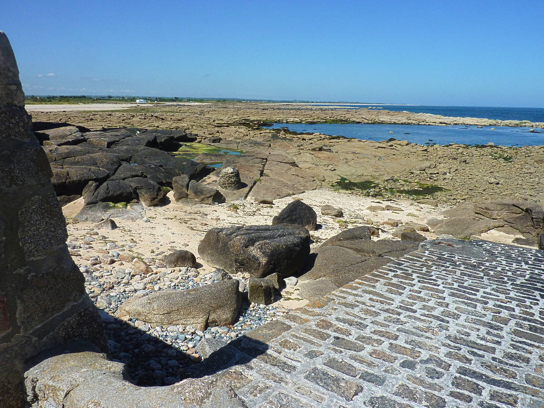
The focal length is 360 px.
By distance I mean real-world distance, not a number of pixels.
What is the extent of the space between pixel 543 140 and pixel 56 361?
153 feet

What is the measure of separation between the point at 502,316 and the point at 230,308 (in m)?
3.40

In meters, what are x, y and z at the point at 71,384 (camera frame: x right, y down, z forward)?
(-1.31, 1.18, 2.38)

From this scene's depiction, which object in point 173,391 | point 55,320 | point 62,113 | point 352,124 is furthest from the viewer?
point 352,124

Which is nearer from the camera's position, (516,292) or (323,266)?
(516,292)

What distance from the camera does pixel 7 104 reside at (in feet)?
8.24

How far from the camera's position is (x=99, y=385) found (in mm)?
2330

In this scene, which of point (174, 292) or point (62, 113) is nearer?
point (174, 292)

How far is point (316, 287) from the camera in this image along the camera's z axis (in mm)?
6172

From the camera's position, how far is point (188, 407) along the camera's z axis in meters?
2.20

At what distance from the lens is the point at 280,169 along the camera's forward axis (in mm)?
17828

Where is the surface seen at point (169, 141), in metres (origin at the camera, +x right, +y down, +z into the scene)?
(-6.39, -3.88, 22.70)

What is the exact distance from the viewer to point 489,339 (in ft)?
12.2

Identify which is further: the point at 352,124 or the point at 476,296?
the point at 352,124

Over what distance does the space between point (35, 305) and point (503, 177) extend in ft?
64.9

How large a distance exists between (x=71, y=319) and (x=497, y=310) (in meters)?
4.55

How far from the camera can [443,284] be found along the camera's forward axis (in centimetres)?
506

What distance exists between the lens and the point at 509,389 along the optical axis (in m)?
2.97

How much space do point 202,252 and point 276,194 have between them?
679cm

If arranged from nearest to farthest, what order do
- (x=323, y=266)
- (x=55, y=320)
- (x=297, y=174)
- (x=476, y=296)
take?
1. (x=55, y=320)
2. (x=476, y=296)
3. (x=323, y=266)
4. (x=297, y=174)

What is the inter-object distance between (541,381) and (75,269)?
4030 mm

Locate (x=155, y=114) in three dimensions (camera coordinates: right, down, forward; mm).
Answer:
(-16592, -12776, 52062)

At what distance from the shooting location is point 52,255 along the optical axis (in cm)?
283
